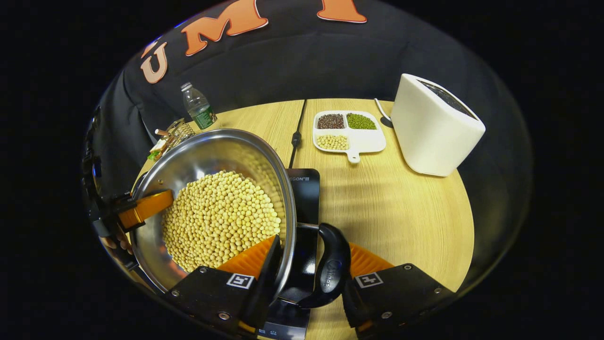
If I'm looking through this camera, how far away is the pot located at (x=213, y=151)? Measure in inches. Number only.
7.1
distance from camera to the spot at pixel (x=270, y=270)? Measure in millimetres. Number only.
87
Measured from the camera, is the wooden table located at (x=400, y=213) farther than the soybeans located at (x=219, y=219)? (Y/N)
Y.
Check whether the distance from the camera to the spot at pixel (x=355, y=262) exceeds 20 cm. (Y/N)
N.
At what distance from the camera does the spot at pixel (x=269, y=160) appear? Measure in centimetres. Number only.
14.0
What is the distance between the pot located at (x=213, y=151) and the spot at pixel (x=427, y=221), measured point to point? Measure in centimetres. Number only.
37.2
